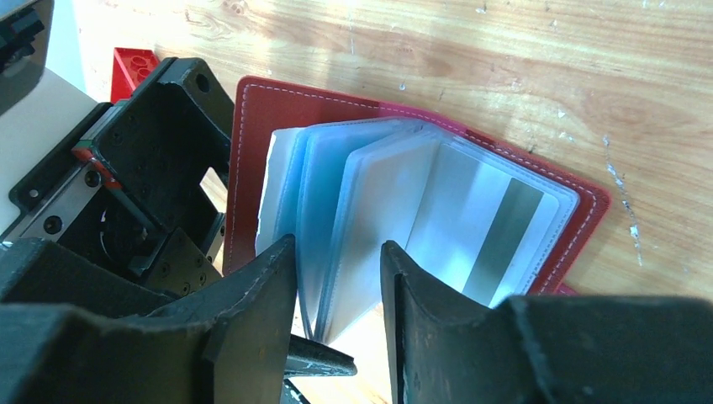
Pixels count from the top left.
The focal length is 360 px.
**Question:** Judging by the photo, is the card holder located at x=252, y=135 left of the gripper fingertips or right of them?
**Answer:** Left

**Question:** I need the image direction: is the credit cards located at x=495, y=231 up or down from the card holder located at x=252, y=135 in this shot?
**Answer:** Down

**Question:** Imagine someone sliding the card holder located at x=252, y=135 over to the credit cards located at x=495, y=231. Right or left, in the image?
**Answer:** Right

